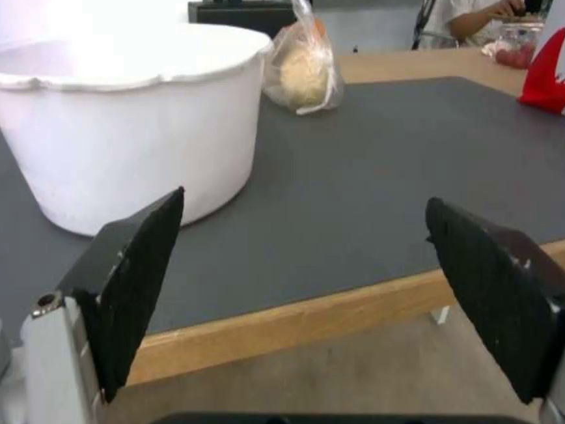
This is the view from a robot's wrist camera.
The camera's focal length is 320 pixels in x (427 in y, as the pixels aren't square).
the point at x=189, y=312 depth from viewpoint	19.4 centimeters.
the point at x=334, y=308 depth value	20.4 centimeters.
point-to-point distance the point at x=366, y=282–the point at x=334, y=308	2.7 centimeters.
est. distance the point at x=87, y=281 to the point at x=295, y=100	38.6 centimeters.
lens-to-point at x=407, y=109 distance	47.6 centimeters.
